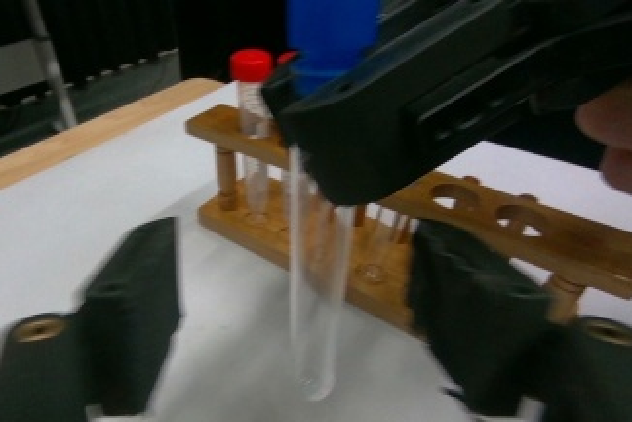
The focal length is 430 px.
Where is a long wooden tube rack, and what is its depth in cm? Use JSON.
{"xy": [590, 253], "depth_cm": 17.0}
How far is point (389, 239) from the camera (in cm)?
28.5
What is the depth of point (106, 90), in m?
2.139
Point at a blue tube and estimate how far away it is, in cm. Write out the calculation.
Pixel: (332, 24)
Edges: (293, 47), (365, 47)
Span in the image = 365 − 293 = 72 px
Actual span ≈ 1.3 cm
Depth = focal length × actual span / span in the image = 430 × 1.3 / 72 = 7.8 cm
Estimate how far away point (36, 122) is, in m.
1.886
